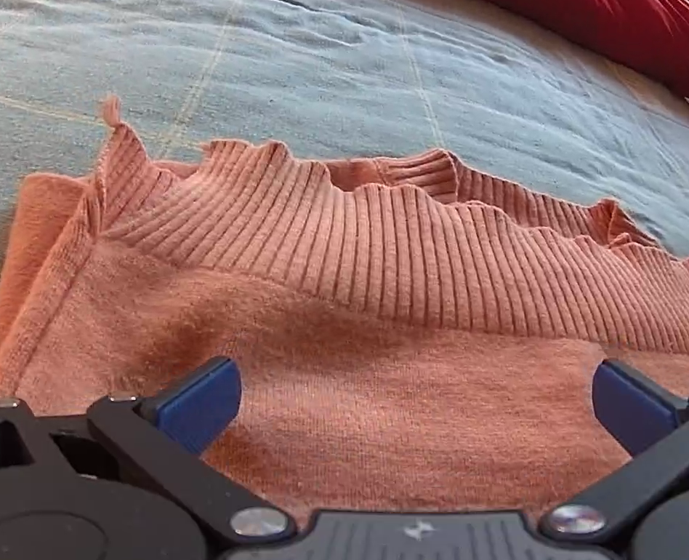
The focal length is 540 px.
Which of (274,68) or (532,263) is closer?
(532,263)

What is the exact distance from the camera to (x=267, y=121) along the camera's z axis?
0.296 m

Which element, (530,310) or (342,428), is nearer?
(342,428)

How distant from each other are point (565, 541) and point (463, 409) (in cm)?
12.6

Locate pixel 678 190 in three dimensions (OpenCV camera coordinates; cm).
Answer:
(33.0, -8.5, 46.0)

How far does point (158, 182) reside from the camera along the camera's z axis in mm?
210

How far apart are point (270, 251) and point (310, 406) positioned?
0.061 m

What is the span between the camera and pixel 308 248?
0.679 feet

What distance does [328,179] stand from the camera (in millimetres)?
254

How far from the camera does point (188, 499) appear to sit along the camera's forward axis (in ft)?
0.226

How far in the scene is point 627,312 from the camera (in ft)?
0.792

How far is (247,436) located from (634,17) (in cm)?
81.6

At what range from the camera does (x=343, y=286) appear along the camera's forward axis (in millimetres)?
199

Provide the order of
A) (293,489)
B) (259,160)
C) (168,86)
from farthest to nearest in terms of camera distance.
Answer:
(168,86), (259,160), (293,489)

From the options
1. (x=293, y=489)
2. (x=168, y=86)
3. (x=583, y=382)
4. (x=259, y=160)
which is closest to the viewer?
(x=293, y=489)

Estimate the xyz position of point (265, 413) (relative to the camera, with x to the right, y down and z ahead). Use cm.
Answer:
(-2.4, 4.0, 16.0)

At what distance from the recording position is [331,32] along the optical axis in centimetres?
41.9

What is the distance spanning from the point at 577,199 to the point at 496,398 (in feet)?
0.701

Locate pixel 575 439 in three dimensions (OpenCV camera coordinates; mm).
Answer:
(82, 60, 178)

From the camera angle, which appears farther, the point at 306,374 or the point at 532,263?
the point at 532,263

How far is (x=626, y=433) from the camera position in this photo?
4.39 inches

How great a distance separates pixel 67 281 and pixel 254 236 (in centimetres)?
7.3

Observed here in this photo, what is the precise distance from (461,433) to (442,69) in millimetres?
349
